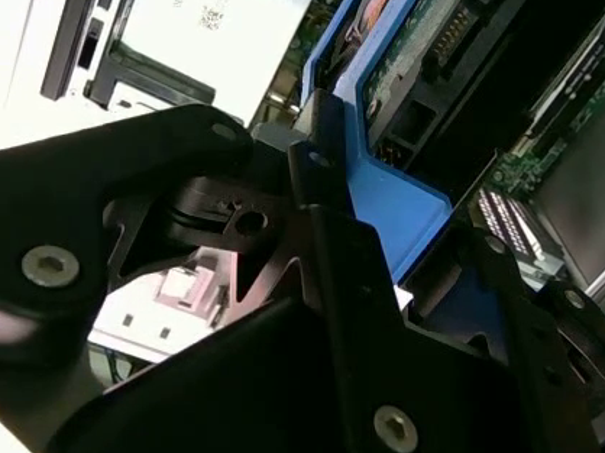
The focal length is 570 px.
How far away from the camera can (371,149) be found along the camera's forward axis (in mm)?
134

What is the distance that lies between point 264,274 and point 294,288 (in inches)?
0.56

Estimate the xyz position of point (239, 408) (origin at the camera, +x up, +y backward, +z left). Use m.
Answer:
(-0.021, -0.069, 0.007)

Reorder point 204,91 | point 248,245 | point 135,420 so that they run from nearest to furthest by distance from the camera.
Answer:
point 135,420 < point 248,245 < point 204,91

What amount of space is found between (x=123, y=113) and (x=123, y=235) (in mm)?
211

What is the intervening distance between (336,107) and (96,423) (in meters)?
0.110

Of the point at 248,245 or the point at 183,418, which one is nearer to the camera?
the point at 183,418

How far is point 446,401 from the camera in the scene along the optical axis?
7.9 cm

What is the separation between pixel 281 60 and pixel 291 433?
0.797 ft

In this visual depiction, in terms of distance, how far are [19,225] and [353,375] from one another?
1.77 inches

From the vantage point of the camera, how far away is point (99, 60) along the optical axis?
0.916 ft

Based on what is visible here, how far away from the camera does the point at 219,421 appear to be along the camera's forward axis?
67mm

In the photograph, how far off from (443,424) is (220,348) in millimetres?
30

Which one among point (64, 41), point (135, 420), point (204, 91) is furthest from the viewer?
point (204, 91)

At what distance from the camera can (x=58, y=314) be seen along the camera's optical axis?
0.216 ft

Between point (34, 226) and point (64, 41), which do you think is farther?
point (64, 41)

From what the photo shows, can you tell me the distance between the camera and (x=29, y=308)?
0.065 m

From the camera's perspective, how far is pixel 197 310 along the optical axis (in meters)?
0.579

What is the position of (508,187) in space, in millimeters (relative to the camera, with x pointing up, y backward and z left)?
(34, -481, -177)

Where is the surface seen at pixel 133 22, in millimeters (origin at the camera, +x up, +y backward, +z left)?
(99, -276, 82)

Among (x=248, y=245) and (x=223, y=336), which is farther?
(x=248, y=245)

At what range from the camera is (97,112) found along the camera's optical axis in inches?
11.41

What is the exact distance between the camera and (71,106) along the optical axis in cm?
29.2
